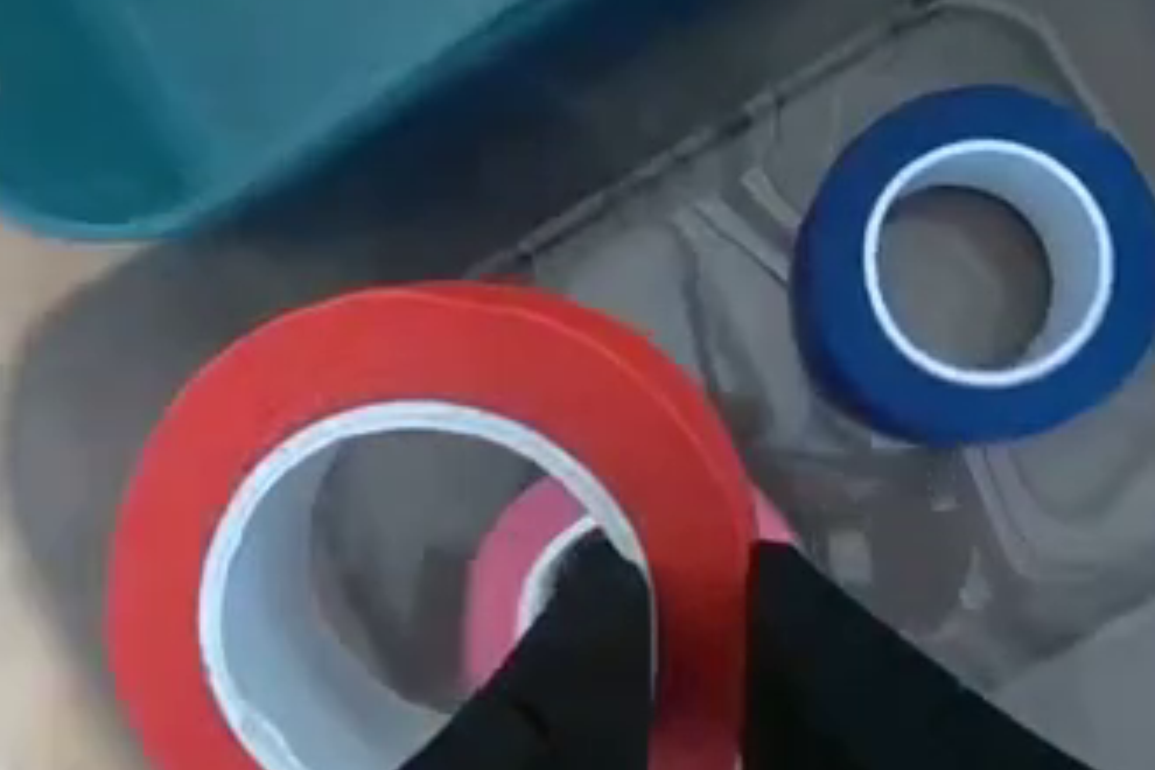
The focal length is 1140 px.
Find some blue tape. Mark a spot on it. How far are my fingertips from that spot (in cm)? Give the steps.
Where the fingertips would meet: at (700, 594), depth ~ 10.9 cm
Blue tape: at (999, 141), depth ~ 19.2 cm
Ahead = object depth - fingertip depth = 19.2 - 10.9 = 8.3 cm
Right of the fingertips ~ 5.9 cm
Down from the fingertips ~ -6.2 cm
Distance = sqrt(ahead**2 + right**2 + down**2) = sqrt(8.3**2 + 5.9**2 + (-6.2)**2) = 11.9 cm
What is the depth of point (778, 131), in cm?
22.3
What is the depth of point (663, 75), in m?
0.22
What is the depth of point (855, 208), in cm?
19.5
